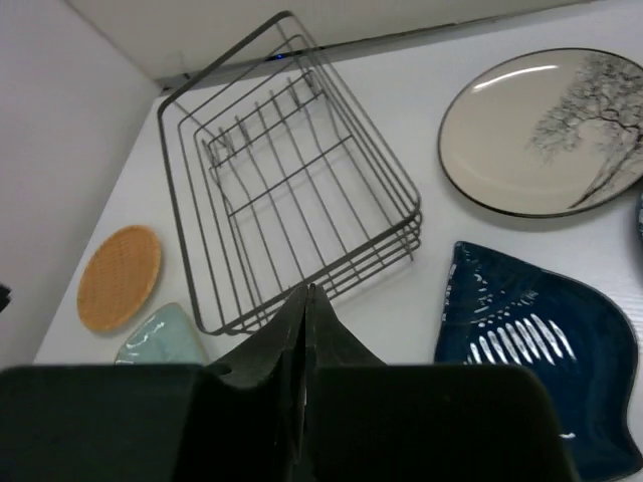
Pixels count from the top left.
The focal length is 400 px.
Input: Of the point at x=322, y=19 and the point at x=131, y=23, which lies nearer to the camera?
Output: point at x=322, y=19
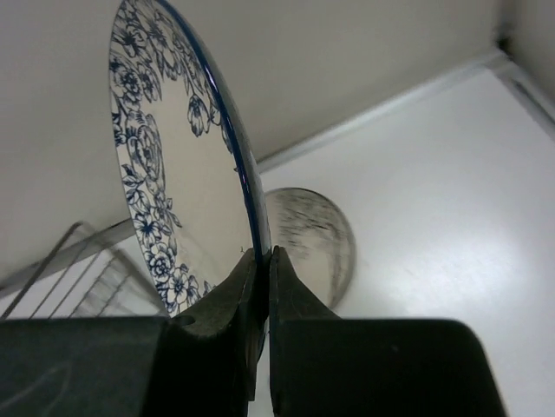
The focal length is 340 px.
Input: Of the point at x=415, y=206 and the point at x=150, y=90, which lies nearer to the camera?
Output: point at x=150, y=90
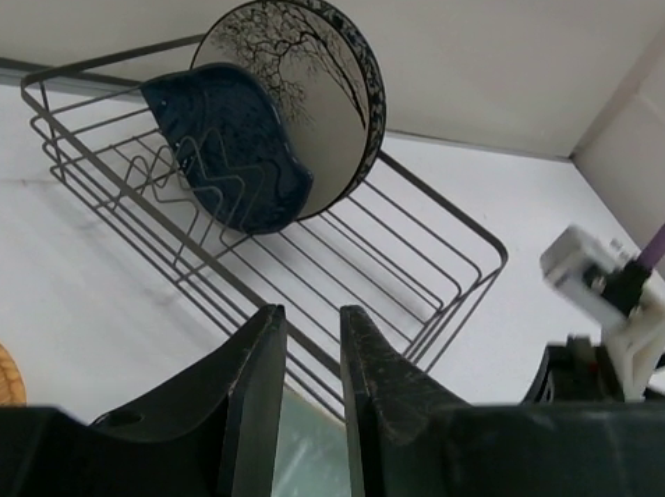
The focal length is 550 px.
Input: Of the point at x=573, y=131 and the point at x=82, y=89, which lies nearer to the camera?
Output: point at x=82, y=89
